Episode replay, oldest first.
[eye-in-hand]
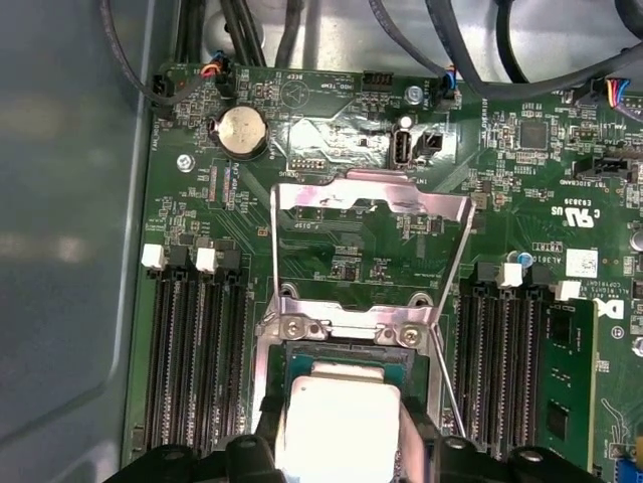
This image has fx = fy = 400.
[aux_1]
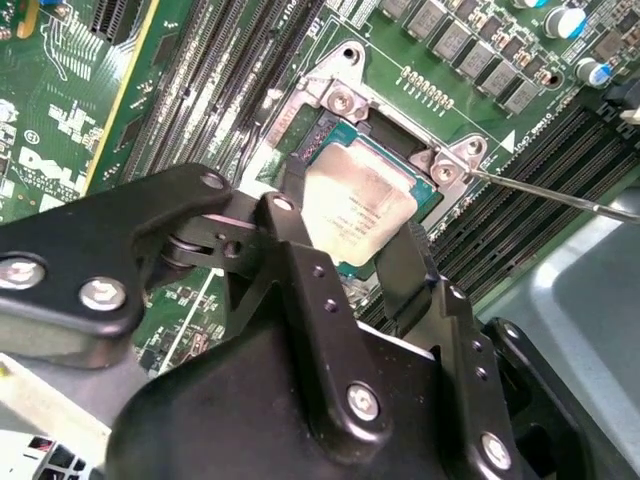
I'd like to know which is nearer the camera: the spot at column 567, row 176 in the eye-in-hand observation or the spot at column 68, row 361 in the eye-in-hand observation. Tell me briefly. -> Closer: the spot at column 68, row 361 in the eye-in-hand observation
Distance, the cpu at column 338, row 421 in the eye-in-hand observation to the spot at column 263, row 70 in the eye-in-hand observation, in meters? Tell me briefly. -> It's about 0.147 m.
